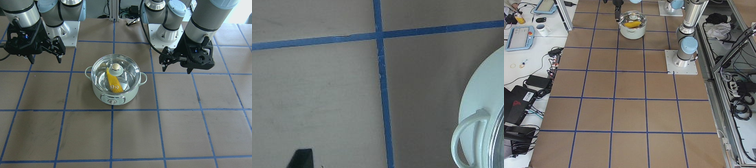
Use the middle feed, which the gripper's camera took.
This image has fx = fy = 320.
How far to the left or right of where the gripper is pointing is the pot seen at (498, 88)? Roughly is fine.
Right by 119 mm.

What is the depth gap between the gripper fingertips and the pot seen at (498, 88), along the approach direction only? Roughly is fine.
202 mm.

